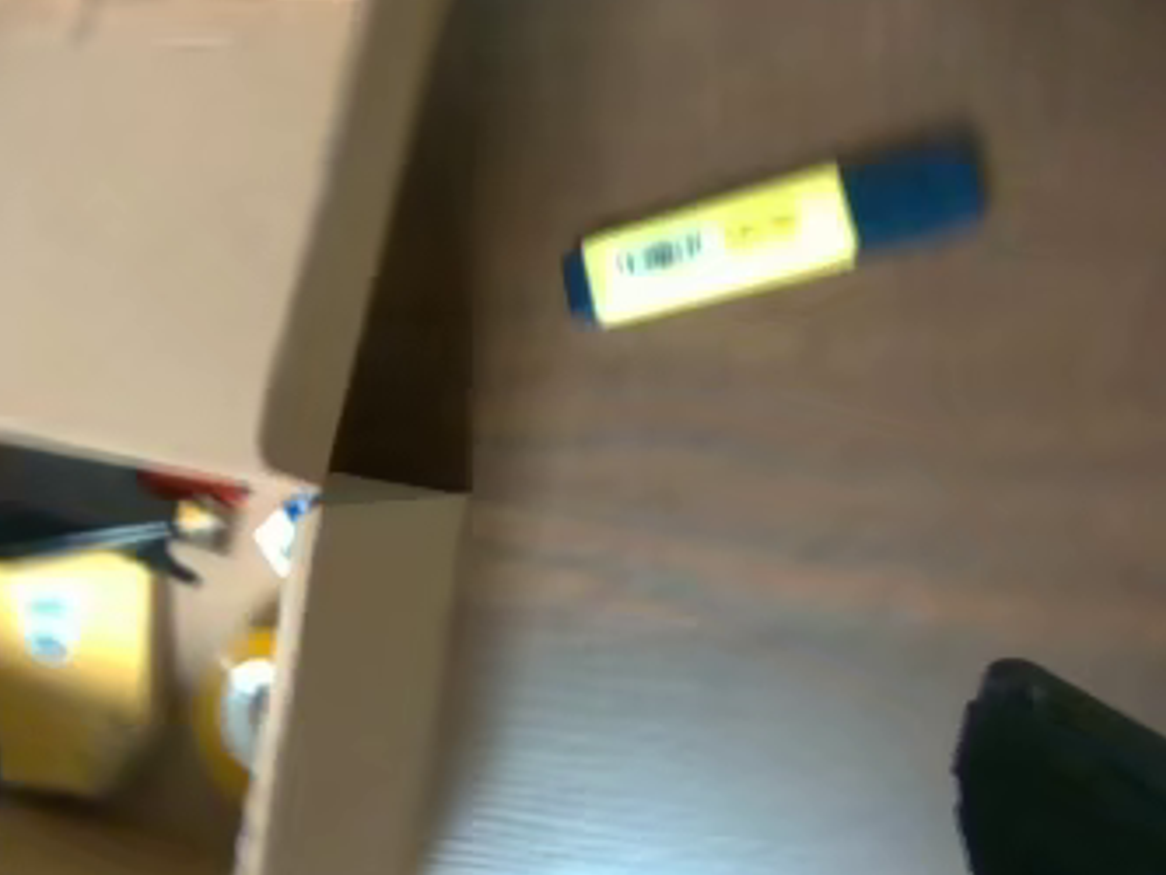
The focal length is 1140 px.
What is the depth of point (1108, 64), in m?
0.302
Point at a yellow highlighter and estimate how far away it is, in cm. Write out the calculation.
Pixel: (789, 229)
Edge pixels: (568, 292), (979, 175)
Apparent span = √((979 - 568)² + (292 - 175)²) = 427 px
Real span ≈ 11.5 cm
Depth = focal length × real span / apparent span = 1140 × 11.5 / 427 = 30.7 cm
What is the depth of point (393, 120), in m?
0.289
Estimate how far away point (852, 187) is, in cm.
30.8
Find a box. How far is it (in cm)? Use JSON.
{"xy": [33, 225], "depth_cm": 31.6}
